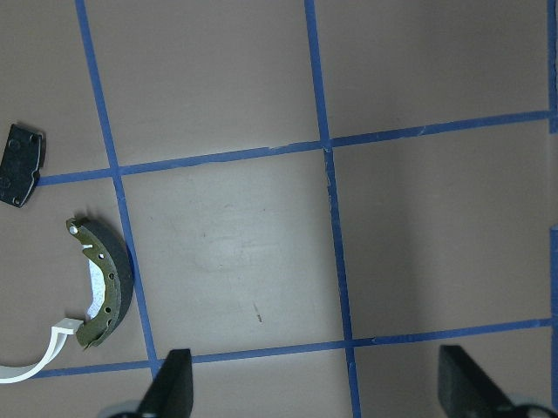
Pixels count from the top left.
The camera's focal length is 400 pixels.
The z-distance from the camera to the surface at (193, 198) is 46.1cm.
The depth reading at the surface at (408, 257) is 46.3cm.
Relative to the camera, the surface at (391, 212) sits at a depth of 45.5cm.
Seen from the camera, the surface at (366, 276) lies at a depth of 47.0cm.
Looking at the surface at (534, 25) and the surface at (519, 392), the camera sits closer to the surface at (534, 25).
